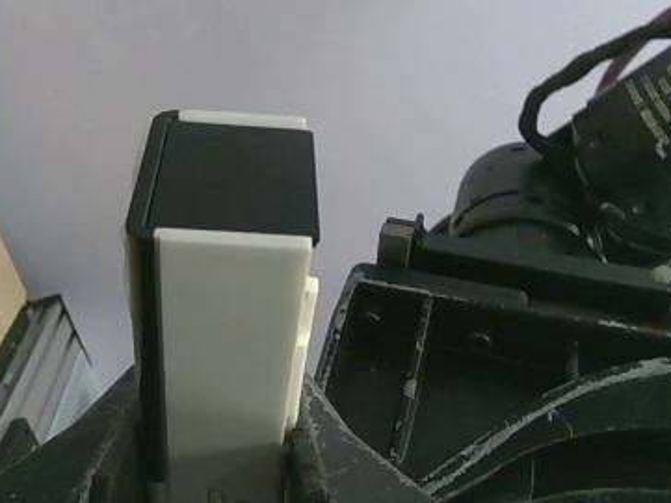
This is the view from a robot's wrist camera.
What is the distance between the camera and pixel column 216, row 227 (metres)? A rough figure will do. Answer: 0.08 m.
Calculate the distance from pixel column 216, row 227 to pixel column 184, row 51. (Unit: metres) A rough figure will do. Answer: 0.64 m.
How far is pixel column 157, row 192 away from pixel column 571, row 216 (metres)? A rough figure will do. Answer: 0.21 m.
